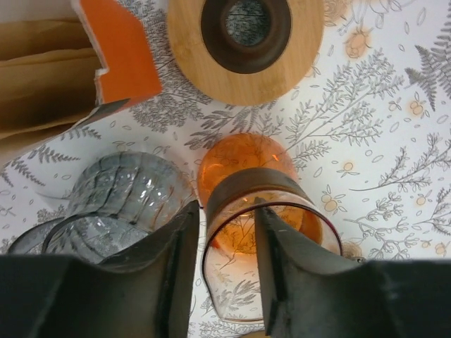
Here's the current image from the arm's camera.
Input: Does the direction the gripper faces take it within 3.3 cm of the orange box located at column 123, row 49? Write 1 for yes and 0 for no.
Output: 0
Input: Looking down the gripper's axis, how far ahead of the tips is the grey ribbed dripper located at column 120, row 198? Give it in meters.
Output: Roughly 0.024 m
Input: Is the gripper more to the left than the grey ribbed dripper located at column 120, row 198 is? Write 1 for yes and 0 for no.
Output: 0
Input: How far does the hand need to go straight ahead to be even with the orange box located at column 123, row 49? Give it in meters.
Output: Roughly 0.059 m
